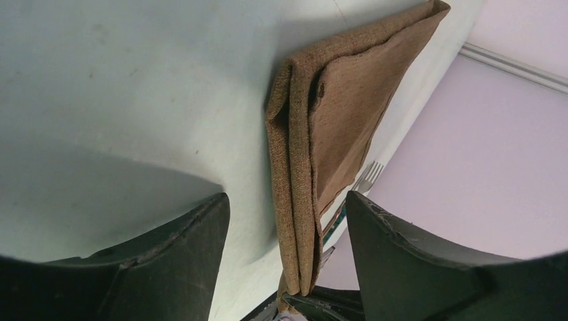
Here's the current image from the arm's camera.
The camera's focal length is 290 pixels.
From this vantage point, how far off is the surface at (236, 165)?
145 millimeters

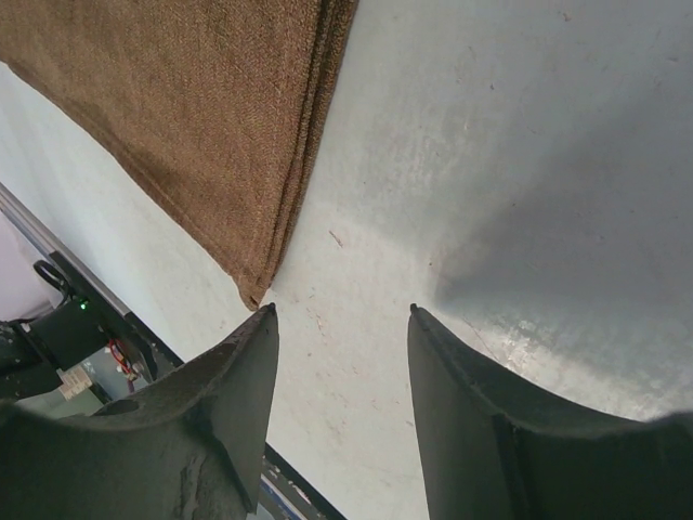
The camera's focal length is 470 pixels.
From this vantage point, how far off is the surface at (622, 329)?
112 millimeters

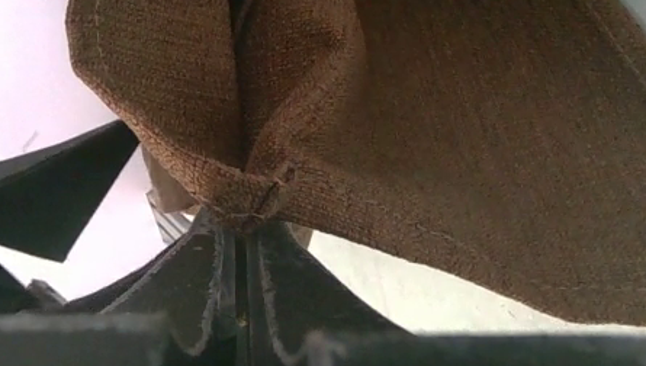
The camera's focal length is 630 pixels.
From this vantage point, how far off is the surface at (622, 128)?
154 millimeters

